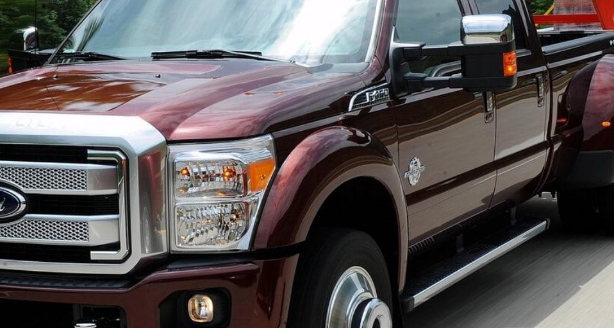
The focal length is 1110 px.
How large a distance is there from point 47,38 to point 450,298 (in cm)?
536

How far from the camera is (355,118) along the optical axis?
4322mm

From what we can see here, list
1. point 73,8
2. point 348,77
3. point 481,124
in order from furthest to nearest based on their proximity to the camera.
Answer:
point 73,8 → point 481,124 → point 348,77

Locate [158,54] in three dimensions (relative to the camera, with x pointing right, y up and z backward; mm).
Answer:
(-645, 474, -4850)

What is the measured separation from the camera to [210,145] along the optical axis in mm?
3657

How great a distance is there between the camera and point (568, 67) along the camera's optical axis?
663 cm

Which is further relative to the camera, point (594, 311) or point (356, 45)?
point (594, 311)

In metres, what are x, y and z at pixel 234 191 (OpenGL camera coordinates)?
(-0.24, -0.09, -3.67)

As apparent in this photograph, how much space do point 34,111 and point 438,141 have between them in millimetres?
1917

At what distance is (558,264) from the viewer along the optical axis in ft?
22.5

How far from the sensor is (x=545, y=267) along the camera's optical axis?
675cm

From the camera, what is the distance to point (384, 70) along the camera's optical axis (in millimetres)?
4616

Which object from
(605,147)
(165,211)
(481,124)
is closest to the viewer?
(165,211)

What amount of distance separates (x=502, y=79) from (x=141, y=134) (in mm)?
1615

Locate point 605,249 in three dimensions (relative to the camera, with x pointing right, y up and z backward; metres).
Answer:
(1.95, -0.56, -7.22)

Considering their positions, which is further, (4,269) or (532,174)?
(532,174)

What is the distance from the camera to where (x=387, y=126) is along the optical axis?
4.54m

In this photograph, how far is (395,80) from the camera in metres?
4.64

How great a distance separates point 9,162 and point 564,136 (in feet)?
12.8

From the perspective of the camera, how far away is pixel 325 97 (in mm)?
4176

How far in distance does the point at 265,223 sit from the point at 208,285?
282 millimetres

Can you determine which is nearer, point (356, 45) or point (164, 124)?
point (164, 124)

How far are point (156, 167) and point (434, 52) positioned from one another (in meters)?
1.49
